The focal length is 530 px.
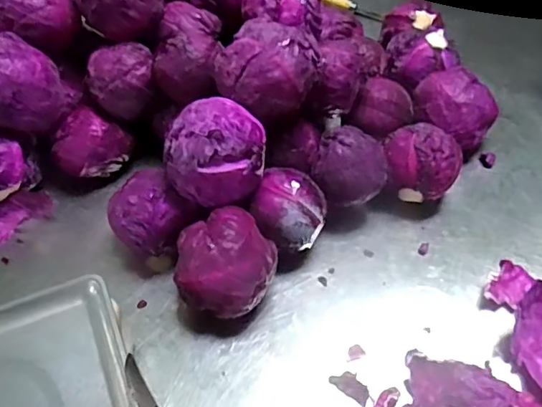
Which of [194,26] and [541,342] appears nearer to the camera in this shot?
[541,342]

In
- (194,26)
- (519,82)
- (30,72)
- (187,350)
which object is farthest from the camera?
(519,82)

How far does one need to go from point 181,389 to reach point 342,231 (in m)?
0.287

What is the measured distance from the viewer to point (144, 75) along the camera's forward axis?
0.696m

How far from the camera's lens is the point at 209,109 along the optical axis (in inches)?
22.39

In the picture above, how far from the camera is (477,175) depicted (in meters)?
0.759

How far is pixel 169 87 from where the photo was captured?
675mm

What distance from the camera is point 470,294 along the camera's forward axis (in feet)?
2.017

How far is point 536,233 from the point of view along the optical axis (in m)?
0.676

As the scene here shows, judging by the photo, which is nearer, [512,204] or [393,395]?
[393,395]

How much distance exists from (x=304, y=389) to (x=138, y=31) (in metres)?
0.486

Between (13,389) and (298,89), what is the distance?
1.337ft

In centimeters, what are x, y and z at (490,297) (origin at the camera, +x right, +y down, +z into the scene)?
(24.5, 10.5, 59.4)

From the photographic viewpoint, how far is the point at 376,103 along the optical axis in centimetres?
71.8

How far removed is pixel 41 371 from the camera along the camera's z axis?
46.1 centimetres

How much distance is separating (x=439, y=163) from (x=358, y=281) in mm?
176

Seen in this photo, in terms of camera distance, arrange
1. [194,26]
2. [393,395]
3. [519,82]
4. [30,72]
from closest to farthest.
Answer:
1. [393,395]
2. [30,72]
3. [194,26]
4. [519,82]

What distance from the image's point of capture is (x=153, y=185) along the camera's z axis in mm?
606

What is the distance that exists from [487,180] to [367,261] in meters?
0.230

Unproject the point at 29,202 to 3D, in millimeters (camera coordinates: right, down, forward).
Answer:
(-327, -1, 717)

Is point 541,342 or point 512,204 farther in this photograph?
point 512,204

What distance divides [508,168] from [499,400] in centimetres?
37.1

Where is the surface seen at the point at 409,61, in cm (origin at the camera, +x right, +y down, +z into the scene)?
(21.1, -21.8, 81.2)
